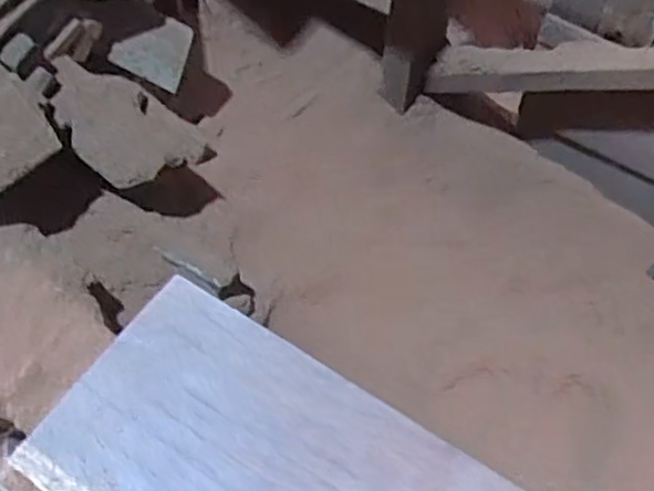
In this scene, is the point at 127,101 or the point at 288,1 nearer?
the point at 127,101

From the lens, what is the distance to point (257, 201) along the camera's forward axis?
1281 mm

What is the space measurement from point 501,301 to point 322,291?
1.017 feet

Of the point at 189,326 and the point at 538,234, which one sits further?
the point at 538,234

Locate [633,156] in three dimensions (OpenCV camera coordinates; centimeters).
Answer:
(51.1, -14.8, 122.7)

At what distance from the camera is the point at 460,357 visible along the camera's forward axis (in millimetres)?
1233

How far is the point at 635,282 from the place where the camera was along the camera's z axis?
1260 millimetres

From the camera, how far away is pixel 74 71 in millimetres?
1106

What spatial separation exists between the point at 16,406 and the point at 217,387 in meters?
0.531

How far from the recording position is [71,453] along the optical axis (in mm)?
371

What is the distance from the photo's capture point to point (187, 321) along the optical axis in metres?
0.413

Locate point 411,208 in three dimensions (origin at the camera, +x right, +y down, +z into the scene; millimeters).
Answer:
(152, -67, 1337)

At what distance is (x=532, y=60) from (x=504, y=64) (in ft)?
0.176

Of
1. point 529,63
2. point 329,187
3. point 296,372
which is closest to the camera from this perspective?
point 296,372

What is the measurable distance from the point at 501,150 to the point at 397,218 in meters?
0.252

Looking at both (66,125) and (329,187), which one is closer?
(66,125)

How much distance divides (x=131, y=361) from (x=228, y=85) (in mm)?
1020

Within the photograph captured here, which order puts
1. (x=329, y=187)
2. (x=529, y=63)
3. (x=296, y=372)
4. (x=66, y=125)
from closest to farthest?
(x=296, y=372)
(x=66, y=125)
(x=529, y=63)
(x=329, y=187)

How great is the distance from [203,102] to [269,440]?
3.238ft

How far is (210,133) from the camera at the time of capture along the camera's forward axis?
4.257ft

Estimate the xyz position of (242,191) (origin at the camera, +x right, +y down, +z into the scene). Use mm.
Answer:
(-146, -93, 1278)

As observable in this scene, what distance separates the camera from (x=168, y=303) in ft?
1.373

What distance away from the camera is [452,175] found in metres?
1.364
